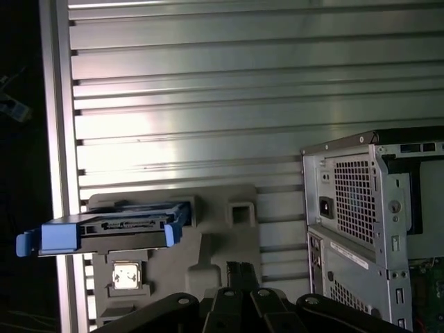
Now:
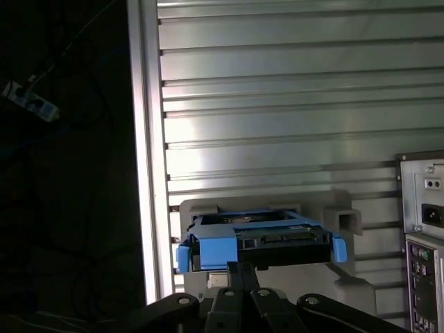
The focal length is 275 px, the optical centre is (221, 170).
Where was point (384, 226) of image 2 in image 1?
[292, 219]
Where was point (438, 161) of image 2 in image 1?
[327, 154]
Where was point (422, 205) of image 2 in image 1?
[320, 197]
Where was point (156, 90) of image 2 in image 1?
[67, 89]
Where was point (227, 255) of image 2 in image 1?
[67, 240]
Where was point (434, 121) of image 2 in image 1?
[339, 117]
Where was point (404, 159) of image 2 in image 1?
[304, 153]
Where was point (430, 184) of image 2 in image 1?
[324, 177]
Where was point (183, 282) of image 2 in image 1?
[93, 273]
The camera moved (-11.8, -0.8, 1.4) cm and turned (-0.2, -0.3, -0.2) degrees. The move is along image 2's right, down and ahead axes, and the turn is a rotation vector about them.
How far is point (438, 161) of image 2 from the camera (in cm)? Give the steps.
In image 1: (327, 154)
Lens distortion: small
With the camera's turn undone = (327, 154) rotated by (0.2, 0.3, 0.2) degrees = (329, 153)
Parallax in x = 329 - 438 = -109 px
Pixels from centre = 329 - 221 = 108 px
Depth = (focal length * move right - pixels from centre * move ahead) / parallax = (275 * (-11.8) - 108 * 1.4) / (-109) = (-3245 - 151.2) / (-109) = -3396.2 / (-109) = 31.2 cm
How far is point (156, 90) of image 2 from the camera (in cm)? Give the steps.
In image 1: (67, 89)
Lens distortion: small
With the camera's turn undone = (67, 89) rotated by (0.2, 0.3, 0.2) degrees = (69, 88)
Parallax in x = 69 - 156 = -87 px
Pixels from centre = 69 - 221 = -152 px
Depth = (focal length * move right - pixels from centre * move ahead) / parallax = (275 * (-11.8) - (-152) * 1.4) / (-87) = (-3245 - (-212.8)) / (-87) = -3032.2 / (-87) = 34.9 cm
